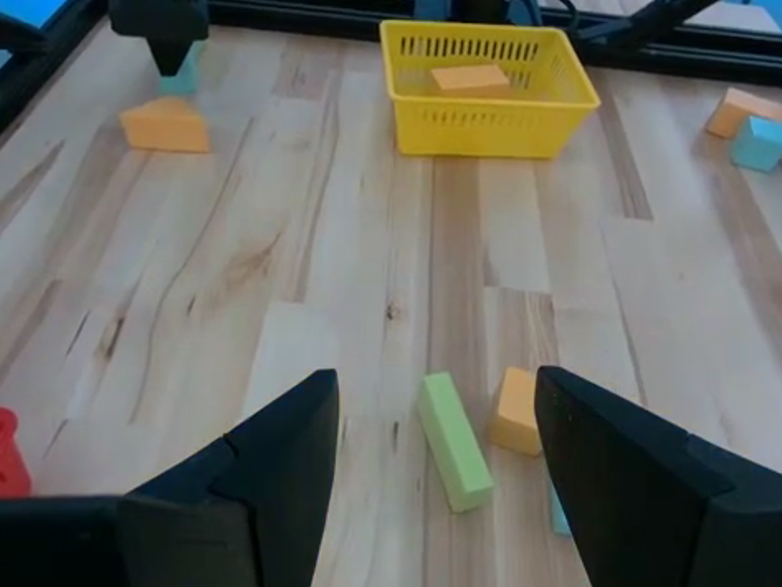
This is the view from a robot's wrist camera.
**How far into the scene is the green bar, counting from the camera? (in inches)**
9.8

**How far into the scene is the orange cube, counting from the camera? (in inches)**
10.2

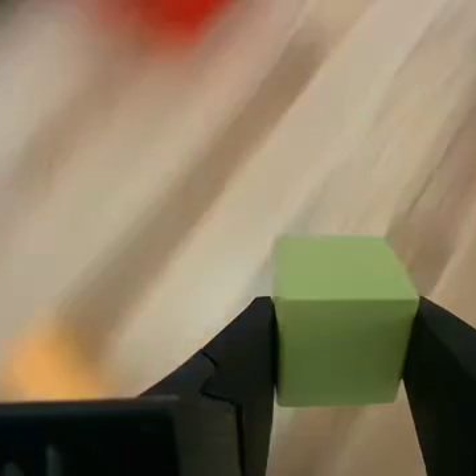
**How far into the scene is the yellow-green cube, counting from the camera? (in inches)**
3.4

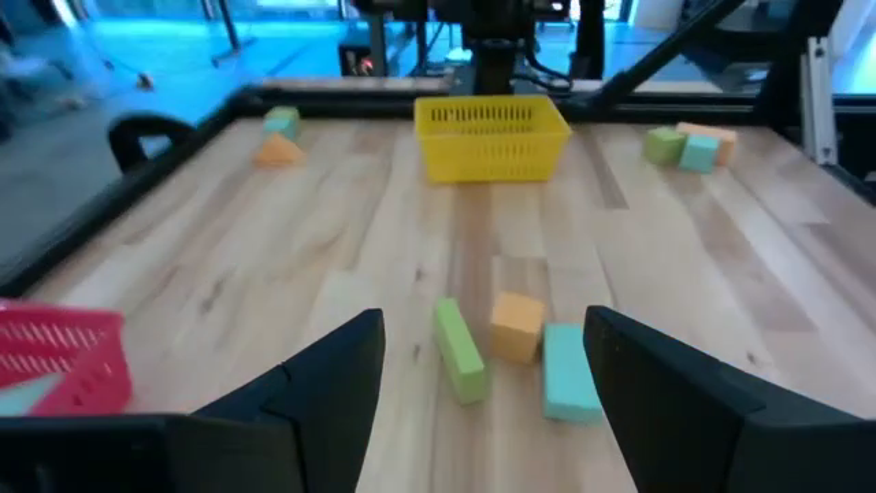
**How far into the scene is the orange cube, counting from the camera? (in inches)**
10.5

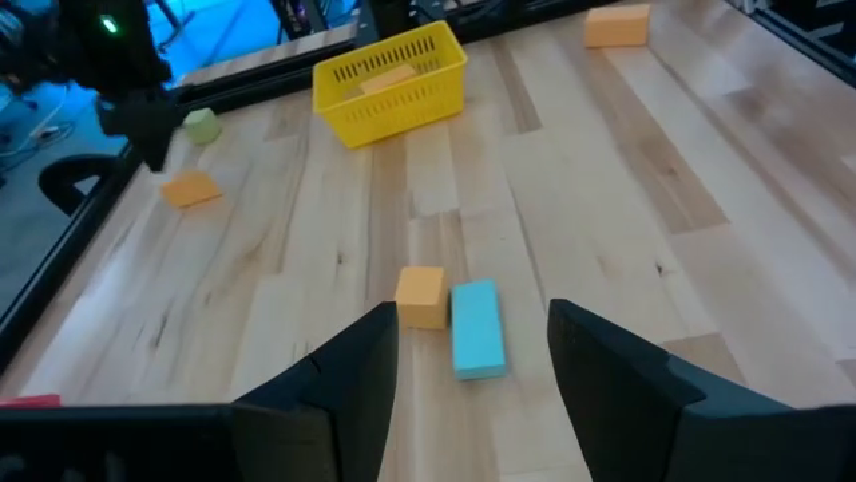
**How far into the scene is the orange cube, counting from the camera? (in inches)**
10.7

